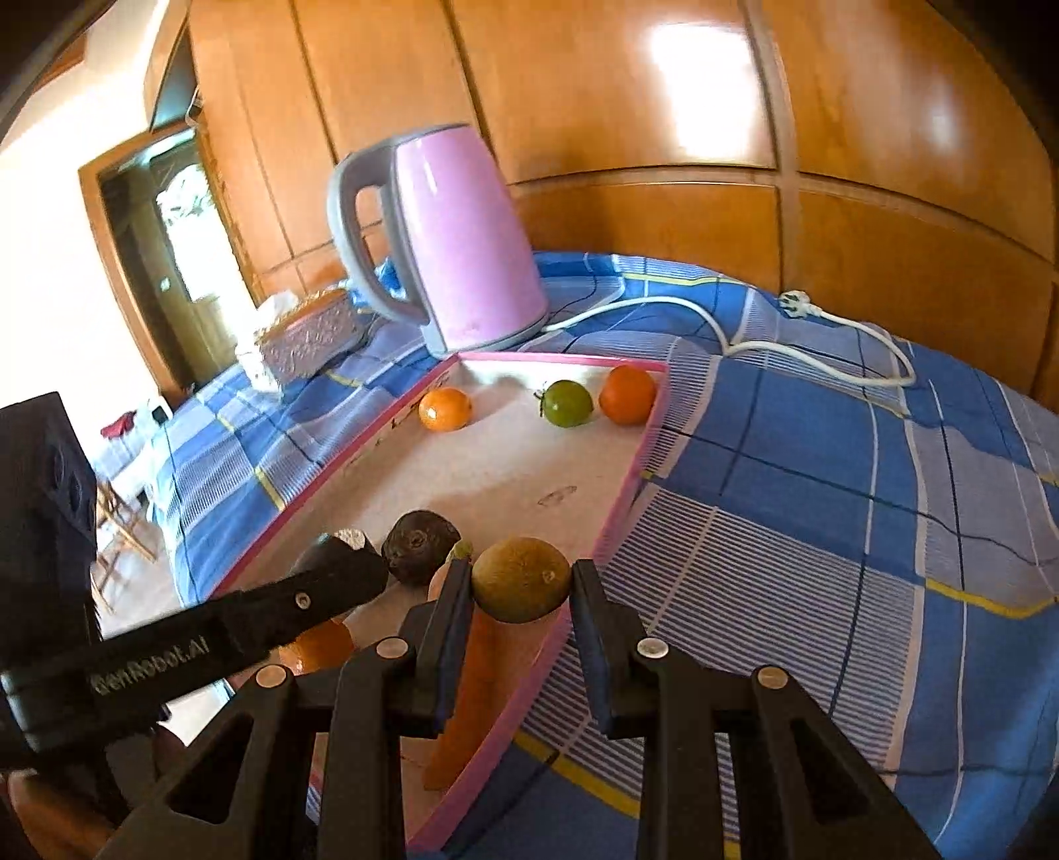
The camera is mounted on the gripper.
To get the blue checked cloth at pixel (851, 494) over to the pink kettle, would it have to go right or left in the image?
Left
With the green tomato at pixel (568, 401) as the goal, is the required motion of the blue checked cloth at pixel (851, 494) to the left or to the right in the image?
Left
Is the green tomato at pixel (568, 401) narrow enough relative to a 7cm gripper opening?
Yes
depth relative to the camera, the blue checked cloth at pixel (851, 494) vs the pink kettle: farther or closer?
Closer
